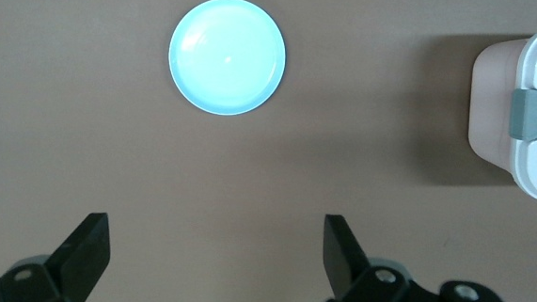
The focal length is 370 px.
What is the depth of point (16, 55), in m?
0.597
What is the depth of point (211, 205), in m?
0.625
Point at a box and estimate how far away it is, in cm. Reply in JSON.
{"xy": [508, 111], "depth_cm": 49.2}
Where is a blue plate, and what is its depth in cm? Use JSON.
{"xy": [227, 55], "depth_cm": 59.1}
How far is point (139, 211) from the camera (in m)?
0.625
